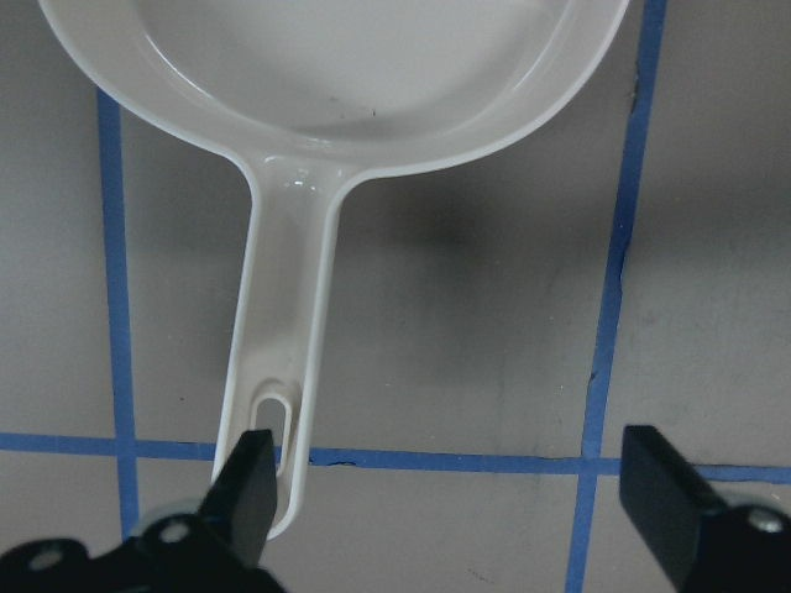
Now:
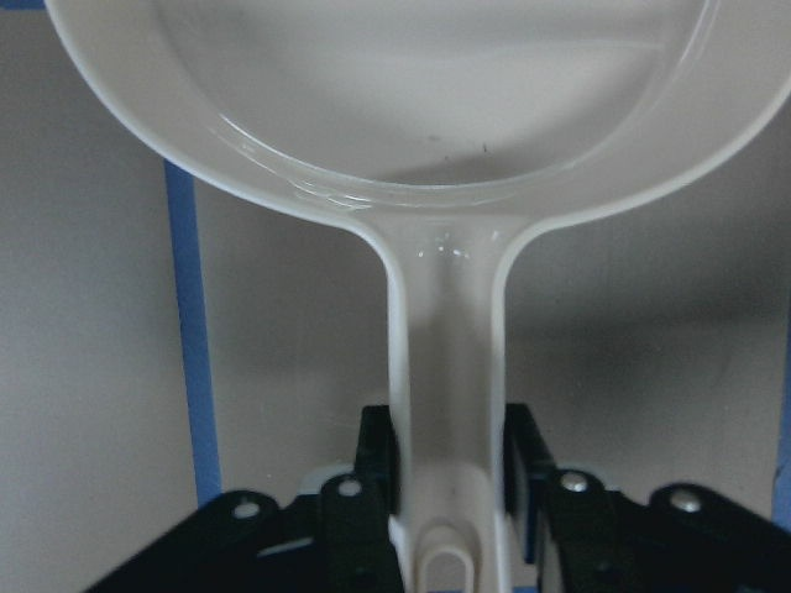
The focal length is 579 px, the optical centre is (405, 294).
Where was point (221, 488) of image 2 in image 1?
[130, 341]
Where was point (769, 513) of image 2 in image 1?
[583, 410]
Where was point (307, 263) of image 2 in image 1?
[208, 163]
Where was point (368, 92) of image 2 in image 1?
[263, 20]
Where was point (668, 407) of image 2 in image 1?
[502, 312]
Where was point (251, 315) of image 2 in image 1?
[160, 202]
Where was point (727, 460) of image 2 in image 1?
[549, 362]
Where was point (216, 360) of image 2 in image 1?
[131, 236]
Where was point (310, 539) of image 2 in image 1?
on the gripper
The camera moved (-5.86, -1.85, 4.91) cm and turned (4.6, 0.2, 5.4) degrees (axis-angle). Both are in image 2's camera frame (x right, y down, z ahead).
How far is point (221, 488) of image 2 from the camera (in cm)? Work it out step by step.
Same point in image 1: (130, 341)
Lens distortion: small
Corrected for the turn = (130, 341) rotated by (-4.6, -0.2, -5.4) degrees = (132, 415)
Disparity in x = 132 - 221 = -89 px
Pixels from centre = 132 - 405 = -273 px
Depth = (focal length * move right - pixels from centre * move ahead) / disparity = (579 * (-5.86) - (-273) * 4.91) / (-89) = (-3392.94 - (-1340.43)) / (-89) = -2052.51 / (-89) = 23.1 cm
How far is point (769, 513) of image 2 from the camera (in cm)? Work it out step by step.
Same point in image 1: (583, 410)
Lens distortion: small
Corrected for the turn = (583, 410) rotated by (-4.6, -0.2, -5.4) degrees = (597, 441)
Disparity in x = 597 - 769 = -172 px
Pixels from centre = 597 - 405 = 192 px
Depth = (focal length * move right - pixels from centre * move ahead) / disparity = (579 * (-5.86) - 192 * 4.91) / (-172) = (-3392.94 - 942.72) / (-172) = -4335.66 / (-172) = 25.2 cm
